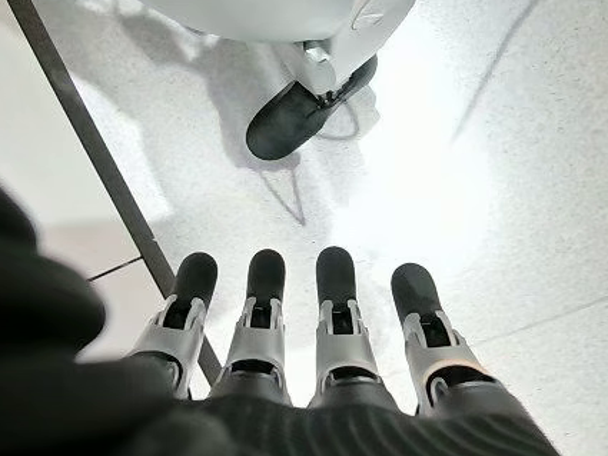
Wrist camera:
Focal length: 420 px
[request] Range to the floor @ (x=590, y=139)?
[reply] approx. 0.533 meters
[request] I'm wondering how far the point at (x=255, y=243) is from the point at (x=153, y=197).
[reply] approx. 0.150 meters
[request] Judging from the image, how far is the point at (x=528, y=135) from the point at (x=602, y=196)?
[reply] approx. 0.113 meters
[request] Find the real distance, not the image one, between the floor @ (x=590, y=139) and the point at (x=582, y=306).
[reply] approx. 0.199 meters
